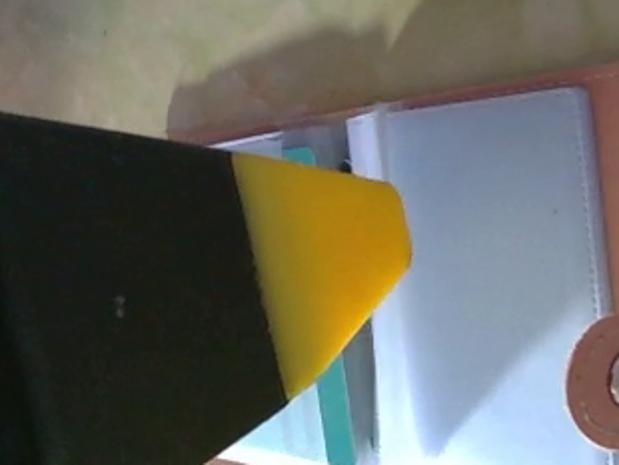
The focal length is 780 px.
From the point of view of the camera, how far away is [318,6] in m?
0.205

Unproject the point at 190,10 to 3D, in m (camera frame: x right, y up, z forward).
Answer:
(-0.036, 0.067, 0.238)

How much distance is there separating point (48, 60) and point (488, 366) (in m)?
0.204

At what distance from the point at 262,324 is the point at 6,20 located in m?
0.247

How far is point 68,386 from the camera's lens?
10.3cm

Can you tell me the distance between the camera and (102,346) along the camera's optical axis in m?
0.103

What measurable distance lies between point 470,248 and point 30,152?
3.97 inches

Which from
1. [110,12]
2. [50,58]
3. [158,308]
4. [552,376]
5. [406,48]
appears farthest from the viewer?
[50,58]

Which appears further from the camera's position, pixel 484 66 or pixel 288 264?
pixel 484 66

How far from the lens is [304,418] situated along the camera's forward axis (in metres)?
0.214

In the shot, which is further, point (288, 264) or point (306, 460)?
point (306, 460)

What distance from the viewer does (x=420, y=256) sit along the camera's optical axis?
18.0 centimetres

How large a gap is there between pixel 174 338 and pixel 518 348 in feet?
0.291

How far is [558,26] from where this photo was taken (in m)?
0.162

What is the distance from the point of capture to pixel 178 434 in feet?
0.349

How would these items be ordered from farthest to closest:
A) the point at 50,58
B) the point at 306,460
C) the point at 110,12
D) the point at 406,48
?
1. the point at 50,58
2. the point at 110,12
3. the point at 306,460
4. the point at 406,48

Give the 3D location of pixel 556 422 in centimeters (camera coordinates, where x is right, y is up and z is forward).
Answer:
(5.3, -4.1, 16.3)

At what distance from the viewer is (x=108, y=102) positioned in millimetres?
272

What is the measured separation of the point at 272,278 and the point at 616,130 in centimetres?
8.7

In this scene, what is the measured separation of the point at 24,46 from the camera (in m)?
0.302

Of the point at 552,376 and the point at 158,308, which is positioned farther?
the point at 552,376

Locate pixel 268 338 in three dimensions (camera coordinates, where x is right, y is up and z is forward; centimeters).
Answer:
(-0.5, -1.5, 10.9)
